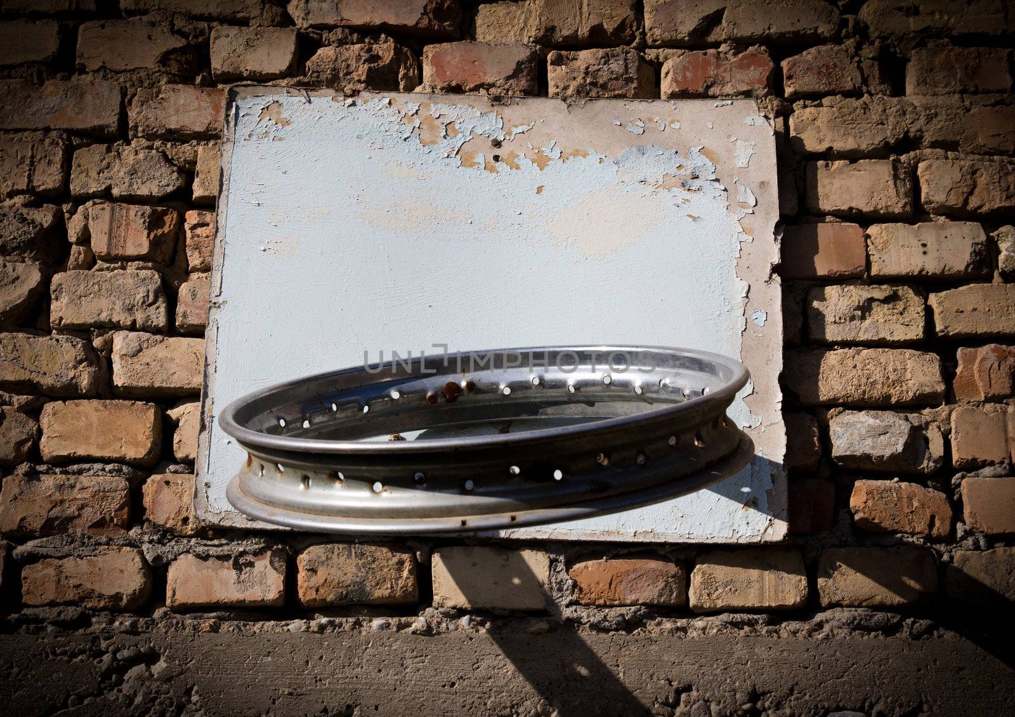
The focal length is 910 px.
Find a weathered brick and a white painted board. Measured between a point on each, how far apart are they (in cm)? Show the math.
Weathered brick: at (864, 377), depth ≈ 107.6 cm
White painted board: at (500, 258), depth ≈ 108.2 cm
Difference in the image plane ≈ 45.4 cm
Depth difference = 108.2 - 107.6 = 0.6 cm
Distance = √(difference in the image plane² + depth difference²) = √(45.4² + 0.6²) = 45.4 cm
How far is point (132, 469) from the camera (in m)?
1.122
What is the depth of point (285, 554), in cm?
109.3
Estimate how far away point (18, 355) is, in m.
1.132
